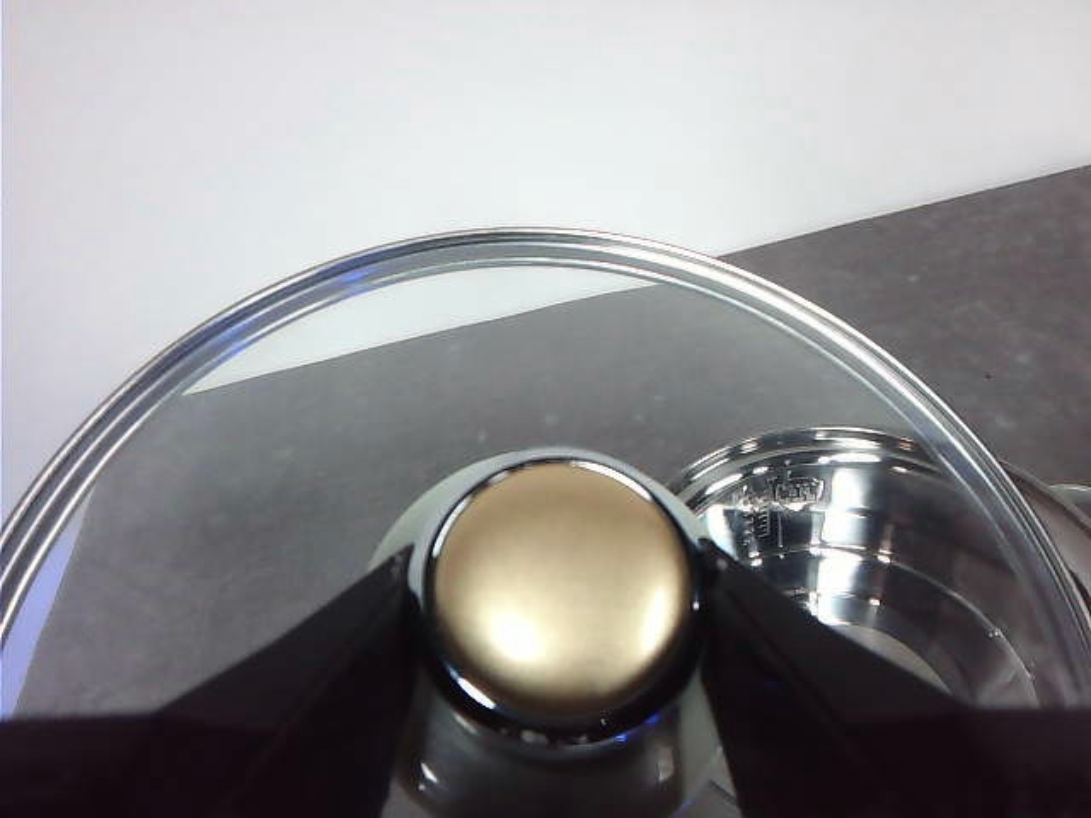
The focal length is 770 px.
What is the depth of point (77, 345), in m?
0.778
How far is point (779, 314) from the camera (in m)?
0.176
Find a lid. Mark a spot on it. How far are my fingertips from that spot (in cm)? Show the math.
Where the fingertips would meet: at (564, 595), depth ≈ 12.3 cm
Lid: at (232, 489), depth ≈ 71.0 cm
Forward = object depth - fingertip depth = 71.0 - 12.3 = 58.7 cm
Right of the fingertips ≈ -29.8 cm
Down from the fingertips ≈ 4.3 cm
Straight-line distance = sqrt(forward^2 + right^2 + down^2) = sqrt(58.7^2 + (-29.8)^2 + 4.3^2) = 66.0 cm
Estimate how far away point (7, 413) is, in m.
0.806
